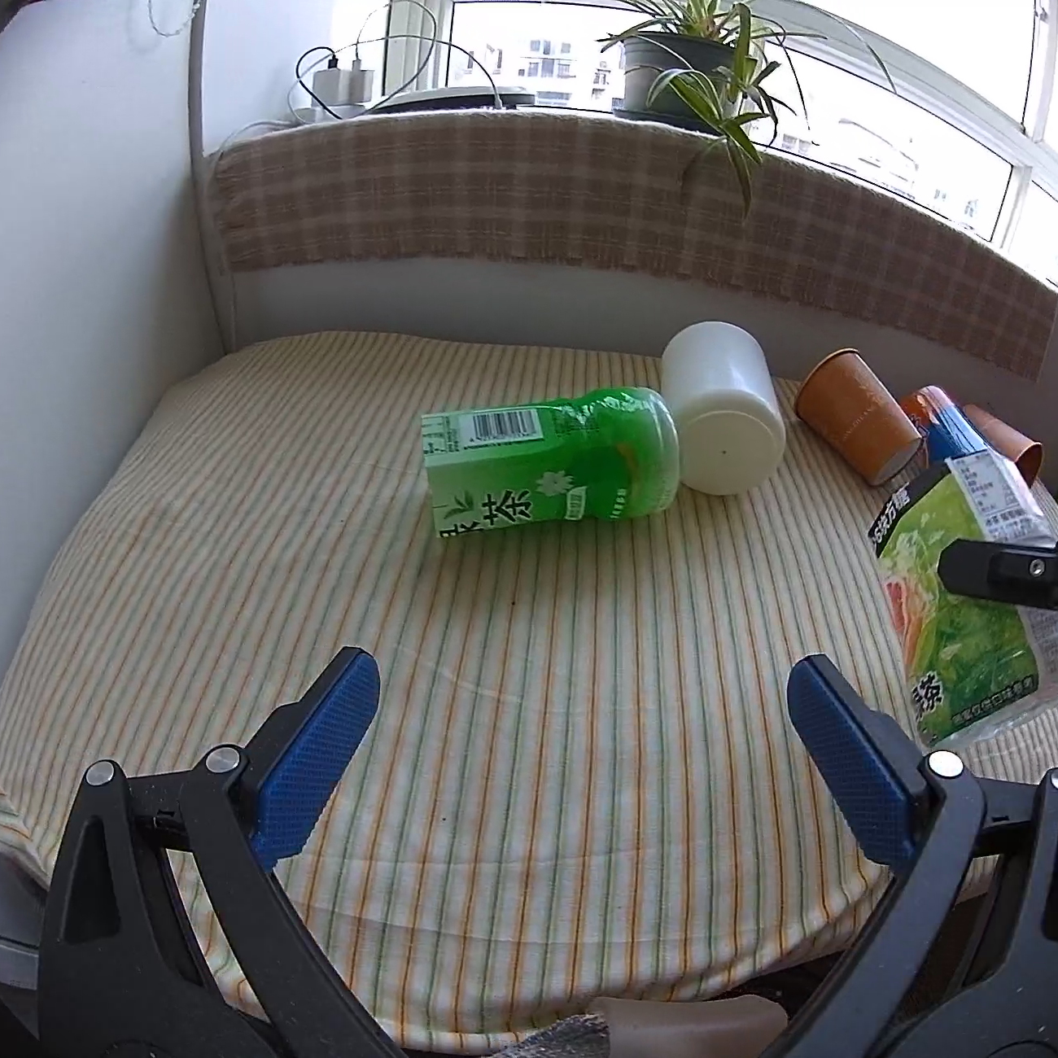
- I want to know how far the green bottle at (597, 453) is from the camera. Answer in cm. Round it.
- About 22 cm from the camera.
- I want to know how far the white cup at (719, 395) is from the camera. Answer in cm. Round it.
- About 25 cm from the camera.
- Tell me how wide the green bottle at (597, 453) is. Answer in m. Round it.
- I'd estimate 0.05 m.
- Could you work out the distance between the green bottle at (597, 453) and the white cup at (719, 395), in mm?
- It comes to 77 mm.
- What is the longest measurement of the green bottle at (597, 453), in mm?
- Around 111 mm, longest side.
